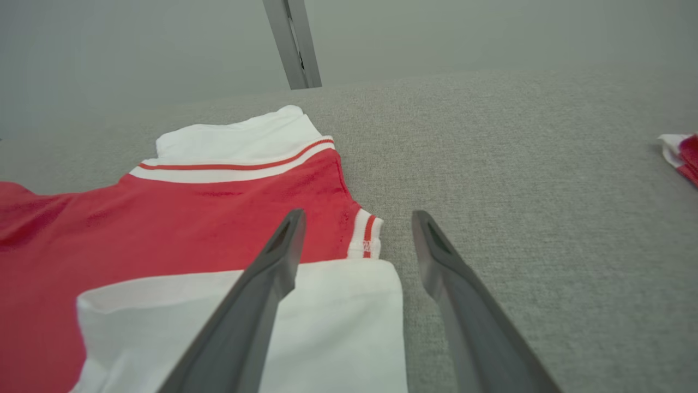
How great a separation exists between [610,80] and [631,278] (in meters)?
0.221

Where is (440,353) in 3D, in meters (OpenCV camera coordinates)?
(0.038, 0.064, 0.107)

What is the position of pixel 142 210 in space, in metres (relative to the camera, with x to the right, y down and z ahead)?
(-0.139, 0.011, 0.179)

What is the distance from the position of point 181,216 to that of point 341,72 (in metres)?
0.507

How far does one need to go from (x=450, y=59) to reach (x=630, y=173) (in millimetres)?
469

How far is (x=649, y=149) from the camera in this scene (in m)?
0.168

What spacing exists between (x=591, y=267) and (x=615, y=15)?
24.45 inches

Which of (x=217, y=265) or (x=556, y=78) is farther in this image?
(x=556, y=78)

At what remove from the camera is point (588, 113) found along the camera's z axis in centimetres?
20.3

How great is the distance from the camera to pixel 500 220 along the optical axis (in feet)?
0.476

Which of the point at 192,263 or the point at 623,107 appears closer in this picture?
the point at 192,263

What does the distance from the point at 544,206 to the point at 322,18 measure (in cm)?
53.6

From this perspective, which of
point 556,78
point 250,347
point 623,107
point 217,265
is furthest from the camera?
point 556,78

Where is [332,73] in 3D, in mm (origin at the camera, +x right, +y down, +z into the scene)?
(-34, -265, 589)

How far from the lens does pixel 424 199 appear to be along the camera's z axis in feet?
0.531

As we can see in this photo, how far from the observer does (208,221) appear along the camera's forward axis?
0.541ft

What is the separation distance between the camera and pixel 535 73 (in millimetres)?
263

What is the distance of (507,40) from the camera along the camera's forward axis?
1.672 feet

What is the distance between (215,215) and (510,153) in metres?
0.197

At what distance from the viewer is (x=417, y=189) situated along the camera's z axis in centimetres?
16.8

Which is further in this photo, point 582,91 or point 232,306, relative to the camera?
point 582,91

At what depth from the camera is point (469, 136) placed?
0.200 metres

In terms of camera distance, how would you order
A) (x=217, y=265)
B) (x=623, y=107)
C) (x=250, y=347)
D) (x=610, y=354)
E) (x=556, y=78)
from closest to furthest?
1. (x=250, y=347)
2. (x=610, y=354)
3. (x=217, y=265)
4. (x=623, y=107)
5. (x=556, y=78)
